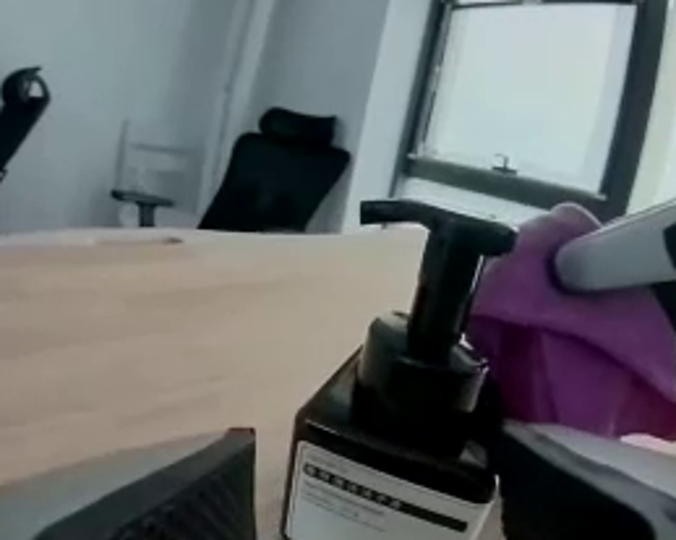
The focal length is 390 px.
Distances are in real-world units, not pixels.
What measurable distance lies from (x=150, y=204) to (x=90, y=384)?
118.9cm

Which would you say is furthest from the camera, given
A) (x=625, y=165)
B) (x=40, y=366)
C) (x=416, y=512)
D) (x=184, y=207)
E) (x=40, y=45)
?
(x=184, y=207)

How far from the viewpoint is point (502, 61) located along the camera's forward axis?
134.7cm

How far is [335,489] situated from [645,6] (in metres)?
1.54

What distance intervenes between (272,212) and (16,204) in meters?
1.22

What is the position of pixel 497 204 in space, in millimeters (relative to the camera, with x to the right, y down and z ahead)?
(600, -243, 1399)

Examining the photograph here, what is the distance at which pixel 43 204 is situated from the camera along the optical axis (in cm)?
161.5

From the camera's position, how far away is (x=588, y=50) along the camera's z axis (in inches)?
44.01

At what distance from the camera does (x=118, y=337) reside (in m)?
0.26

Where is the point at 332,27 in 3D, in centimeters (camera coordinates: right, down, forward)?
(-3.7, -103.6, 150.7)

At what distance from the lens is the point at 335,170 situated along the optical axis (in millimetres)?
1449

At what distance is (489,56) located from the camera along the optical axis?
1.38 metres

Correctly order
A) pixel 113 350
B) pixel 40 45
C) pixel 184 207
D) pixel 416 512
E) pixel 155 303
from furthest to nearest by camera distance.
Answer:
pixel 184 207, pixel 40 45, pixel 155 303, pixel 113 350, pixel 416 512

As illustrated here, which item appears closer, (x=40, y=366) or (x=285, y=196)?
(x=40, y=366)

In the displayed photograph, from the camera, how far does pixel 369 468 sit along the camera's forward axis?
4.34 inches

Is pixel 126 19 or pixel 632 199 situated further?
pixel 126 19

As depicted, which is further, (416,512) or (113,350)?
(113,350)

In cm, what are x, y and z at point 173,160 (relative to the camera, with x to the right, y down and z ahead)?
(-86.9, -56.2, 195.6)

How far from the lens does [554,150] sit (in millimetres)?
1268

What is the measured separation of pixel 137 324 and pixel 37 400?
0.10 m

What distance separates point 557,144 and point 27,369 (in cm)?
152.7

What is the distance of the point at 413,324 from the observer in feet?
0.39

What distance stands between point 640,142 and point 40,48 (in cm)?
236.0
